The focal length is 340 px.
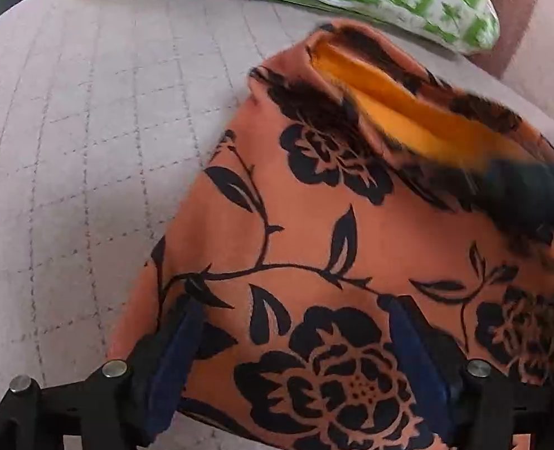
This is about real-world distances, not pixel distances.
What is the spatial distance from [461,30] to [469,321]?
0.301m

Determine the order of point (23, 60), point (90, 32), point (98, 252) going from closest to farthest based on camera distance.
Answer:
point (98, 252) < point (23, 60) < point (90, 32)

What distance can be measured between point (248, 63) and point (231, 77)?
0.024 m

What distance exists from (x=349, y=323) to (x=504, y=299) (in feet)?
0.287

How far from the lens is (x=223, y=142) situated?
0.156 metres

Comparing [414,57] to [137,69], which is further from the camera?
[414,57]

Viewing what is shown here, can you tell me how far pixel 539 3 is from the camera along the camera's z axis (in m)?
0.290

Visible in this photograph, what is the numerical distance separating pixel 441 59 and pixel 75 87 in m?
0.379

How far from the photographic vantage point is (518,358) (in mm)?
125

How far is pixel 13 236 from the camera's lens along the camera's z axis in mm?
150

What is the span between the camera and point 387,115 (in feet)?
0.559

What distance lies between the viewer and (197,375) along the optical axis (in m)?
0.112

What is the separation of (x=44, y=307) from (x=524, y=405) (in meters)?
0.193

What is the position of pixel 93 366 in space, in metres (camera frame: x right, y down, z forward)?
(-0.085, 0.065, 0.131)

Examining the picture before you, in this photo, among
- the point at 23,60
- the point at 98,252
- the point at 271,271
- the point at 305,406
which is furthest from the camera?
the point at 23,60

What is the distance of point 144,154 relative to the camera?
0.633ft

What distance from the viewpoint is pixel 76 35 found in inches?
9.51

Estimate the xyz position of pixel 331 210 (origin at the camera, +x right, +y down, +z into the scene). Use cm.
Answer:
(2.5, -0.6, 15.5)

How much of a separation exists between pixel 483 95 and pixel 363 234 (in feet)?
0.976

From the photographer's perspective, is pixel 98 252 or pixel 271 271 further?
pixel 98 252

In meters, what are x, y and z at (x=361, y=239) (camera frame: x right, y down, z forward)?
(0.039, 0.007, 0.154)

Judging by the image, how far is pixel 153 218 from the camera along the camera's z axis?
174 millimetres

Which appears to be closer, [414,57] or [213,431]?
[213,431]
